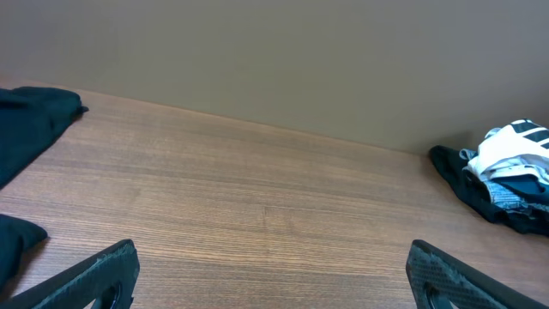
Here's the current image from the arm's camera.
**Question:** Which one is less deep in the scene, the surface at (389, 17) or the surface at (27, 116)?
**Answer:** the surface at (27, 116)

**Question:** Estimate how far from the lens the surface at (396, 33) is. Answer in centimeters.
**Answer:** 54 cm

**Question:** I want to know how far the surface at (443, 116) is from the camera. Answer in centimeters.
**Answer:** 66 cm

